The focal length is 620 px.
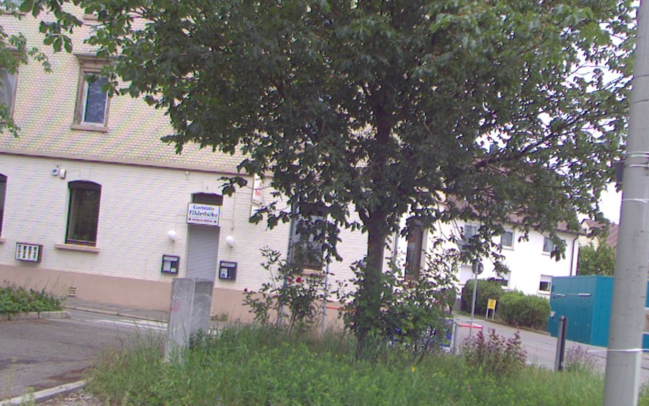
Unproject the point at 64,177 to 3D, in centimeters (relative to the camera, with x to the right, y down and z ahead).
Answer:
(-783, -68, 1984)

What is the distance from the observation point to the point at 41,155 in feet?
65.6

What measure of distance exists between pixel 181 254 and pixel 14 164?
593 cm

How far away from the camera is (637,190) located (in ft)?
14.9

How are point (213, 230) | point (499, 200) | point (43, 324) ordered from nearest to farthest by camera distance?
point (499, 200) → point (43, 324) → point (213, 230)

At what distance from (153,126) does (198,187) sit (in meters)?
2.24

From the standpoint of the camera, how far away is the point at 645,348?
4.37m

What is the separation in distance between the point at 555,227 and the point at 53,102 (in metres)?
17.4

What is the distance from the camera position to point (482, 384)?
607 cm

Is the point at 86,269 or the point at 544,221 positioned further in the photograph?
the point at 86,269

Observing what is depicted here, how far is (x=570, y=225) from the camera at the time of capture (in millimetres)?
8739

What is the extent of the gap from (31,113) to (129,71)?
15699 mm

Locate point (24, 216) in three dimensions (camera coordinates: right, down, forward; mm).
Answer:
(-9101, 477, 19974)

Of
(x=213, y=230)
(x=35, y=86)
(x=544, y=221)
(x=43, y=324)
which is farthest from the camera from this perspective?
(x=35, y=86)

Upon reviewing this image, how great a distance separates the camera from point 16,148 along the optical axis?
20.2 metres

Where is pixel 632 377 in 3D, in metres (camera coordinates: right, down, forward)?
(2.28, 1.22, 4.32)

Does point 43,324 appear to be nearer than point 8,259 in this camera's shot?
Yes

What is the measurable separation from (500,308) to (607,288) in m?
6.07

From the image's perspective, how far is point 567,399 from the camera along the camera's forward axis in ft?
20.3

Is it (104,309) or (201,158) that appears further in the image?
(201,158)

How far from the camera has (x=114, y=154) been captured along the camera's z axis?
1960 cm

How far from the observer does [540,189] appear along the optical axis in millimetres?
7500

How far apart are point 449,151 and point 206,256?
524 inches
